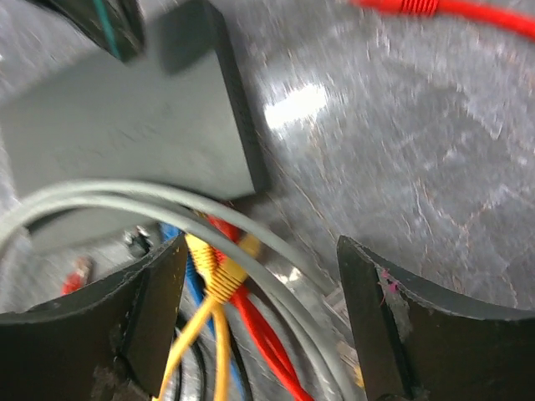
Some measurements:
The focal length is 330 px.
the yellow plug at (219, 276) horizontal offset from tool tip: 2 centimeters left
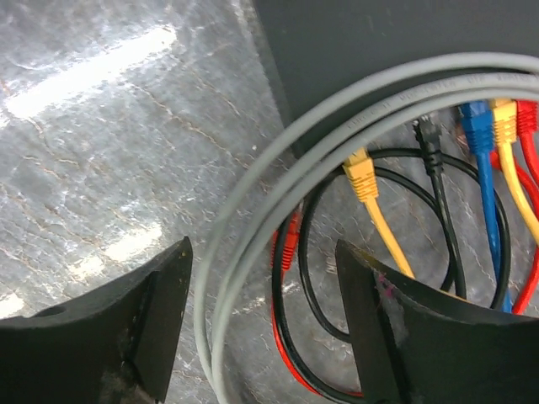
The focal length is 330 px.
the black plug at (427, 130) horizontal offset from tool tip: 9 centimeters right
